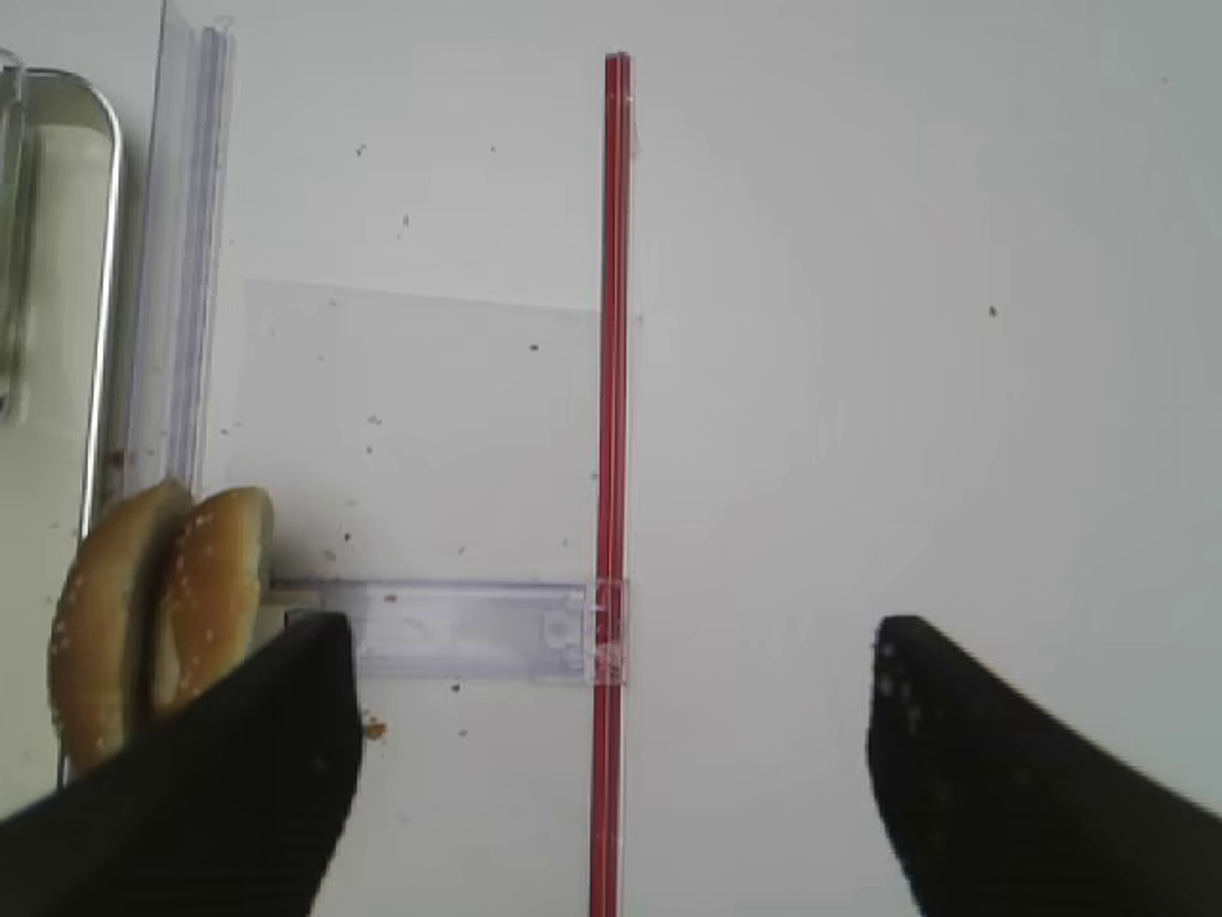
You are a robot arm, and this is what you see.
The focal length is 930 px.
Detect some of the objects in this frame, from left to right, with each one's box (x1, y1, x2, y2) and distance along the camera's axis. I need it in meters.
metal tray: [0, 69, 124, 814], 0.354 m
sesame bread bun: [48, 480, 191, 776], 0.254 m
clear plastic holder: [122, 0, 233, 495], 0.362 m
sesame bread bun: [151, 487, 273, 716], 0.271 m
clear plastic sheet: [202, 281, 622, 917], 0.359 m
clear plastic holder: [277, 581, 626, 684], 0.350 m
red strip: [590, 53, 632, 917], 0.348 m

